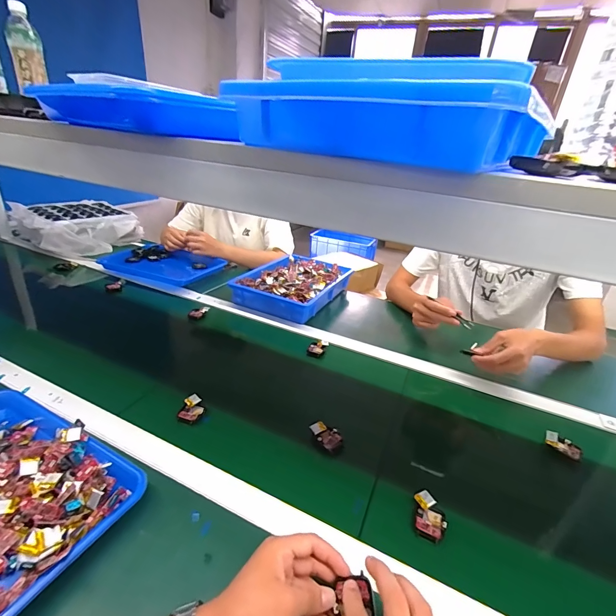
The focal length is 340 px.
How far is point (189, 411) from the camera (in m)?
0.570
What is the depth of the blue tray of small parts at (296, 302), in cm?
104.1
